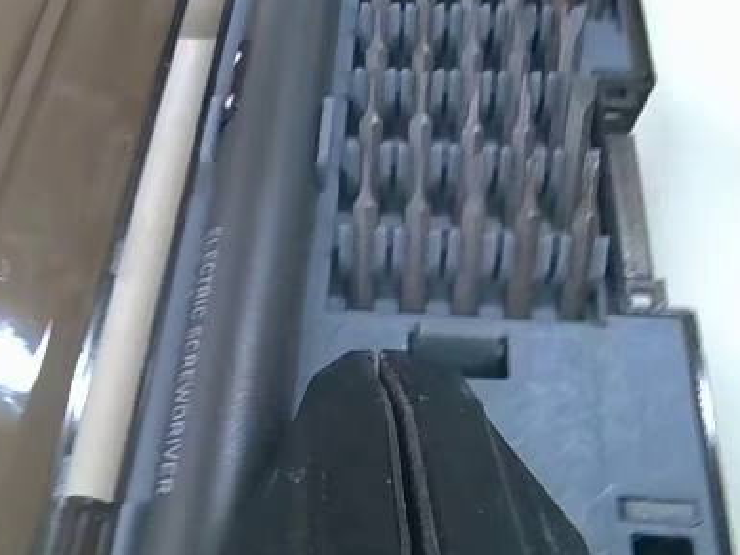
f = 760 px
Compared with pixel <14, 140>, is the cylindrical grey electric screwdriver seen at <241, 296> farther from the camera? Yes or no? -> no
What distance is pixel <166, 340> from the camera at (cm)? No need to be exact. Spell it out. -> ten centimetres
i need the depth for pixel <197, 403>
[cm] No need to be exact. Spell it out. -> nine centimetres
